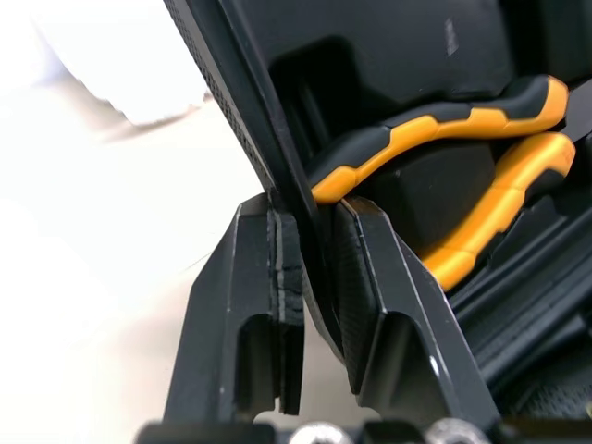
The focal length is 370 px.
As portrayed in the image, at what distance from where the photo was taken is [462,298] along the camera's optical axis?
11.2 centimetres

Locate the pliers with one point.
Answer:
[444, 132]

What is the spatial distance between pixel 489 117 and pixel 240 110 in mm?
69

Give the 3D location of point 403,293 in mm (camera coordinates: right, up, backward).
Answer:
(18, -12, -61)

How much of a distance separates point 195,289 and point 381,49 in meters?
0.068

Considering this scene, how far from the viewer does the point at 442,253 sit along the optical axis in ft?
0.324

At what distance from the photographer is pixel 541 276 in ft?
0.370

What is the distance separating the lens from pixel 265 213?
76 mm

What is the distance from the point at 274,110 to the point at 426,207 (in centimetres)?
5.0

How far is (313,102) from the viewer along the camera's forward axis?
0.288ft

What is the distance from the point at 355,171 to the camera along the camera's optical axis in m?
0.082

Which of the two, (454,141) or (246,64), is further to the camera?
(454,141)

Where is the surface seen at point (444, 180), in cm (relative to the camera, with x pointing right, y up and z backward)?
(3.9, 1.1, -9.6)

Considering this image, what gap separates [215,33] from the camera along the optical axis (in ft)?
0.210

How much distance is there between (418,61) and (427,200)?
0.115 ft

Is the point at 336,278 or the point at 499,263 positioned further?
the point at 499,263

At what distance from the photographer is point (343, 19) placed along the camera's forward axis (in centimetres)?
8.0
